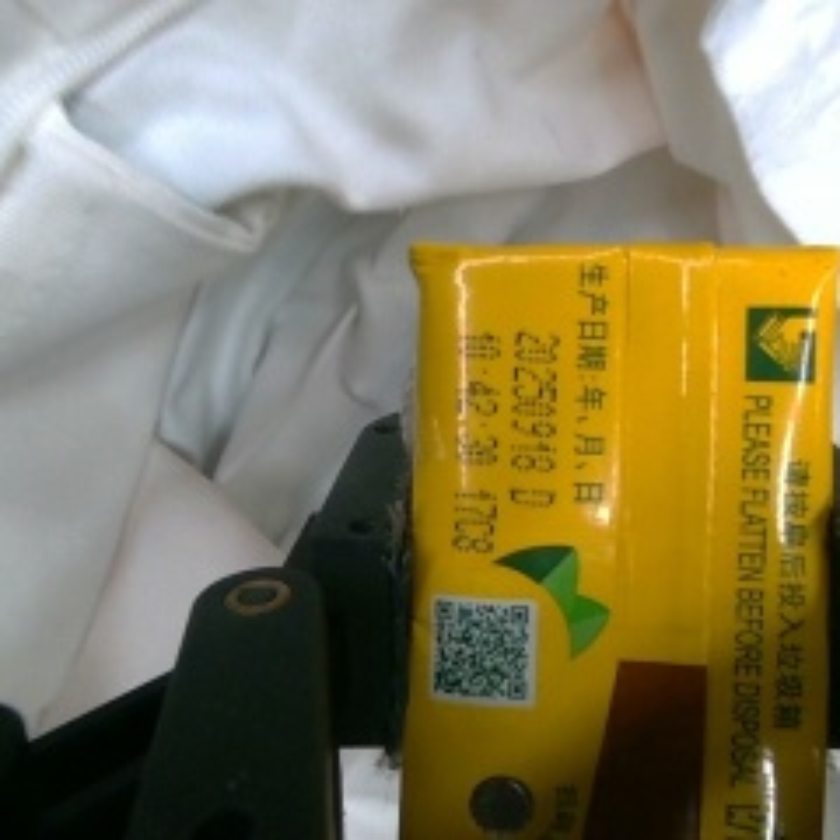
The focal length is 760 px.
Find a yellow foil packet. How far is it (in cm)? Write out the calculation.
Pixel: (617, 712)
Endpoints: (415, 539), (824, 548)
Span in pixels = sqrt((824 - 415)^2 + (548 - 539)^2) = 409 px
Real span: about 4.2 cm
Depth = focal length * real span / span in pixels = 760 * 4.2 / 409 = 7.8 cm
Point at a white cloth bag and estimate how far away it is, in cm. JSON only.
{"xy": [127, 187], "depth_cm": 12.8}
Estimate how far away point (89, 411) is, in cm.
17.6
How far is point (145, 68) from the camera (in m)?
0.136
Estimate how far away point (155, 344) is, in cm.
18.5
